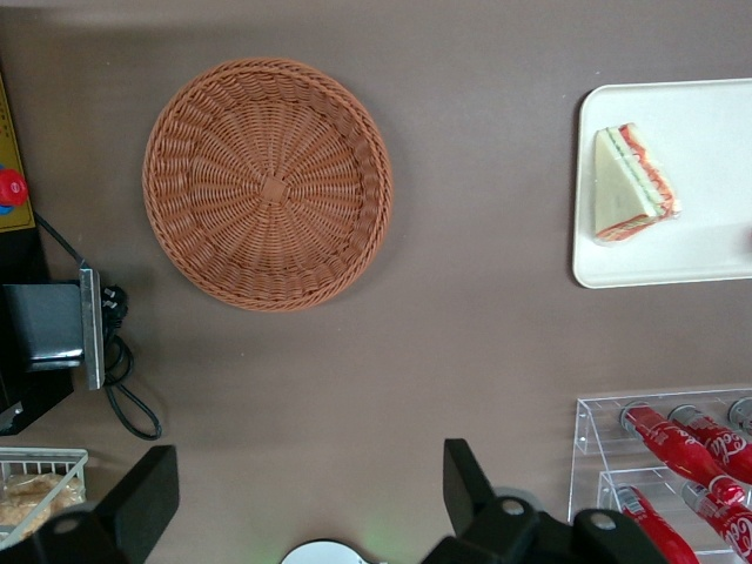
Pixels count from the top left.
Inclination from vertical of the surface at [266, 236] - 88°
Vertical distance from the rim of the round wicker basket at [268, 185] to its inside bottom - 46 mm
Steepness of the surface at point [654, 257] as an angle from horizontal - 0°
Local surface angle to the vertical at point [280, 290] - 45°
